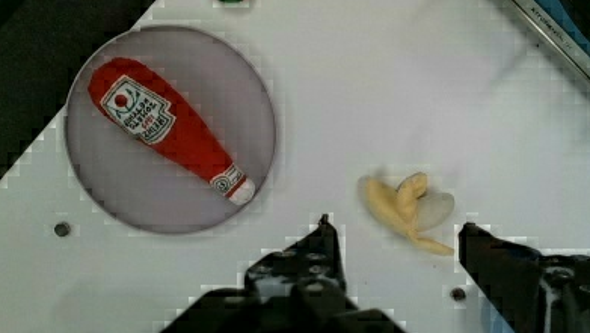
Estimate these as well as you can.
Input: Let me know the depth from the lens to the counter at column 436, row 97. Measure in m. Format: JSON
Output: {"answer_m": 0.559}
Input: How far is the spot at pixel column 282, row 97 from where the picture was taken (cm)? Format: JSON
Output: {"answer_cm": 56.8}
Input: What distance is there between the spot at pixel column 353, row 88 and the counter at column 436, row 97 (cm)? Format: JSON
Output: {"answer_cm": 10.1}
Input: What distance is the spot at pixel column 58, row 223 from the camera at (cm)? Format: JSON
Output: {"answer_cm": 57.4}
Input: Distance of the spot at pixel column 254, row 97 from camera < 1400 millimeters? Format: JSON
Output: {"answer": true}
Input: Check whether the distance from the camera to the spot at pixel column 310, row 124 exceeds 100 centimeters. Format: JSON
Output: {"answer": false}
